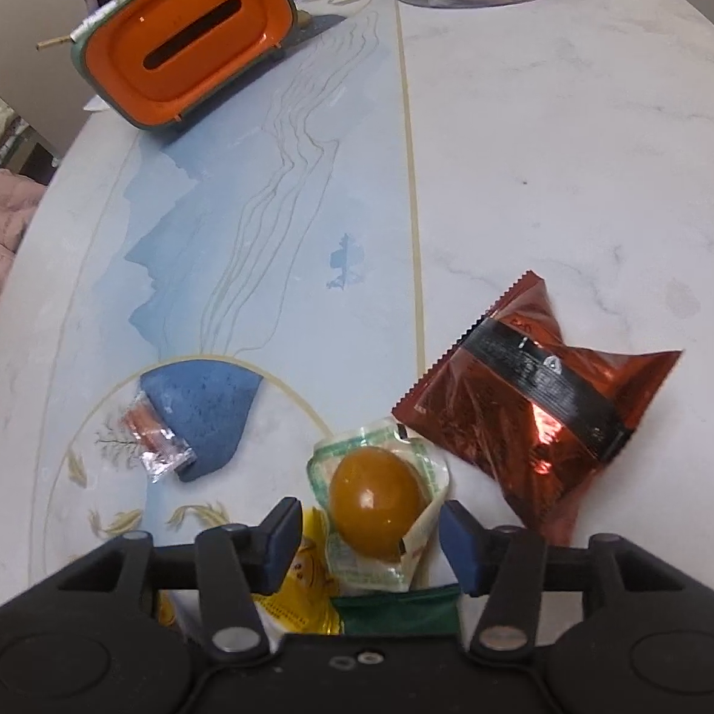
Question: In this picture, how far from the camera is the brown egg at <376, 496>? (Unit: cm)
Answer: 14.6 cm.

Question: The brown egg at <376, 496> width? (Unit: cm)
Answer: 3.2 cm.

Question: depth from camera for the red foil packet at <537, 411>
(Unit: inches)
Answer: 5.2 in.

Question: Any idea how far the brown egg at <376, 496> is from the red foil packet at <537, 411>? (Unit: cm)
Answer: 5.8 cm.

